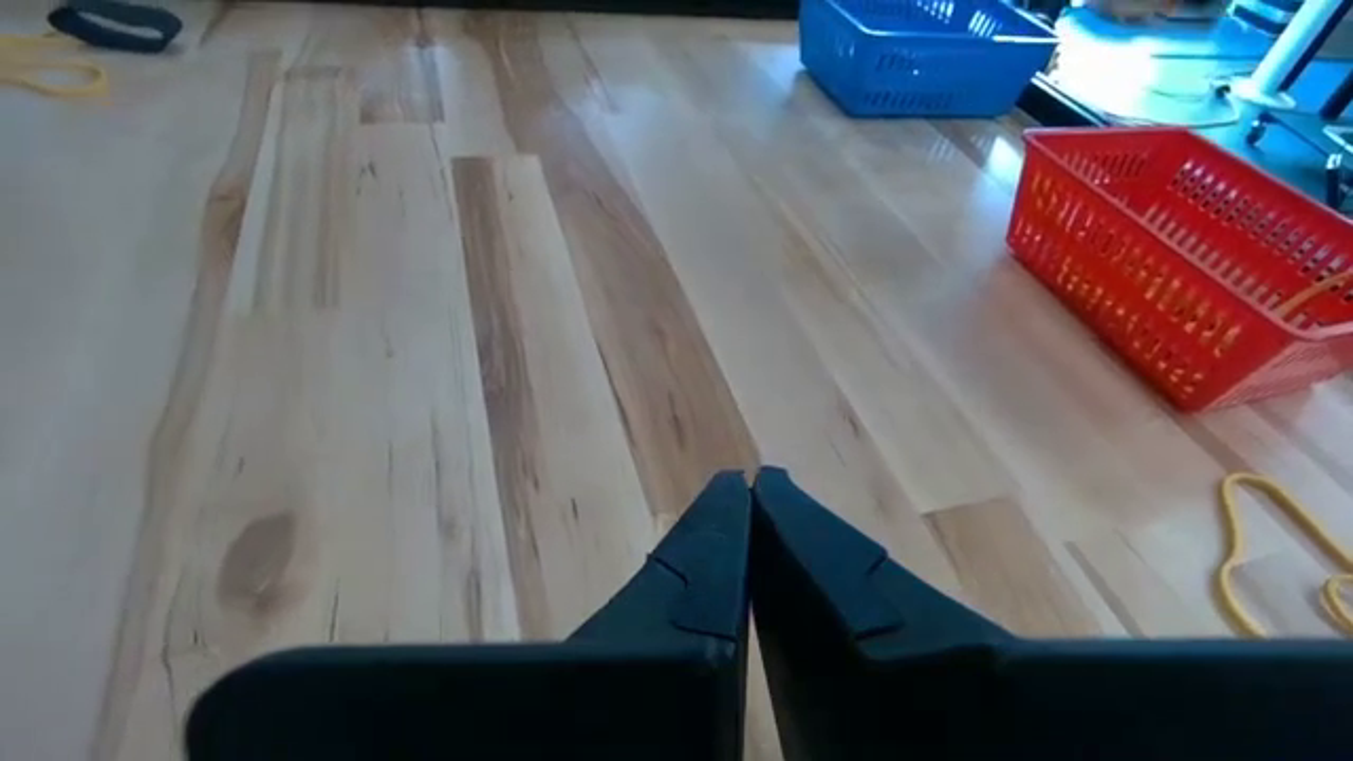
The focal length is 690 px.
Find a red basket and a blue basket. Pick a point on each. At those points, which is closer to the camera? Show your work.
Red basket: at (1214, 318), depth ≈ 25.8 cm
Blue basket: at (903, 56), depth ≈ 42.3 cm
Depths: 25.8 < 42.3
Closer to the camera: red basket
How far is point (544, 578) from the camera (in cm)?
19.4
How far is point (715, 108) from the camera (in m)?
0.43
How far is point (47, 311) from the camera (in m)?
0.24
